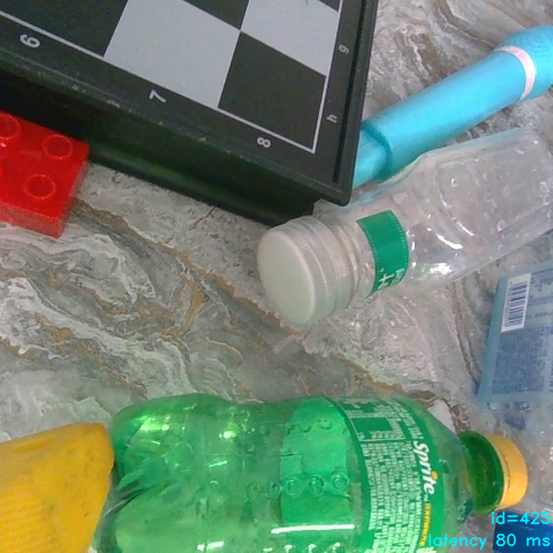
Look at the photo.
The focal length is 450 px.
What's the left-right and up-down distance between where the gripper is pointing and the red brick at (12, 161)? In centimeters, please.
10.6cm to the left / 4.3cm up

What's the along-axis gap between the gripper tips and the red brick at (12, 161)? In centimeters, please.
Approx. 7.9cm

